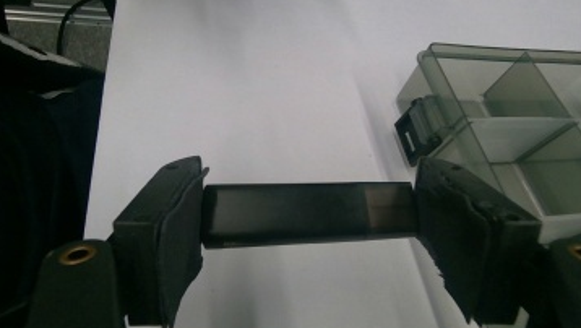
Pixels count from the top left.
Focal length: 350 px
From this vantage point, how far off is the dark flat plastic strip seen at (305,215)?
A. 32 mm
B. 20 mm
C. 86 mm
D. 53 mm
C. 86 mm
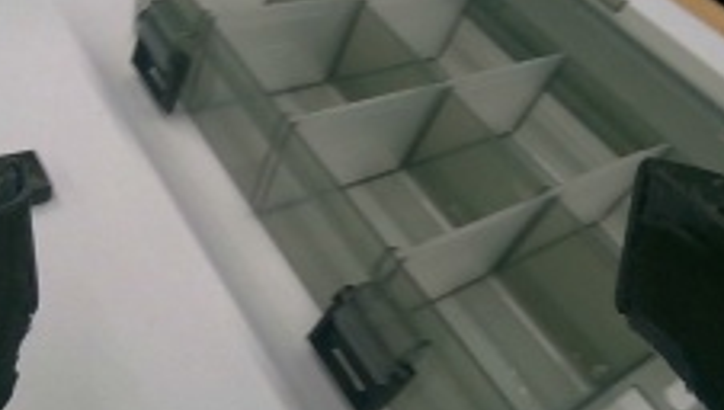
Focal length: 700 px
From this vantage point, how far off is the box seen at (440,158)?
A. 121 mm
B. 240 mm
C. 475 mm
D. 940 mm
B. 240 mm
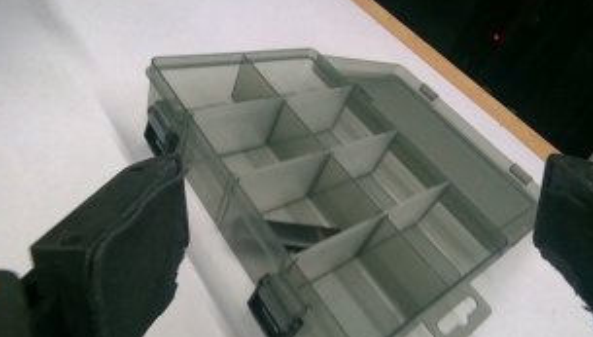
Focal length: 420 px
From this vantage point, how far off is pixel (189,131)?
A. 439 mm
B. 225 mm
B. 225 mm
